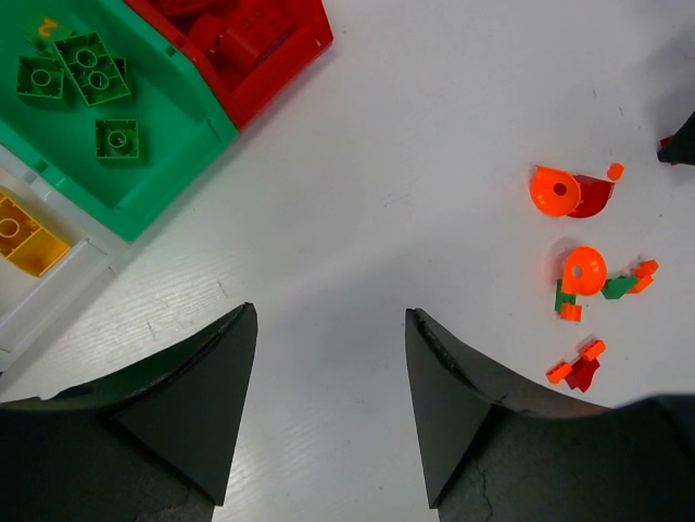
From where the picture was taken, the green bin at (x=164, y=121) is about 0.35 m away.
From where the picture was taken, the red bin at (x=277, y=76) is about 0.35 m away.
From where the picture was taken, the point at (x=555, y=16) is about 0.46 m away.
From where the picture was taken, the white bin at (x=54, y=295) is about 0.30 m away.
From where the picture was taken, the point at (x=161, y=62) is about 0.30 m away.
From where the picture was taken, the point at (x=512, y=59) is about 0.44 m away.
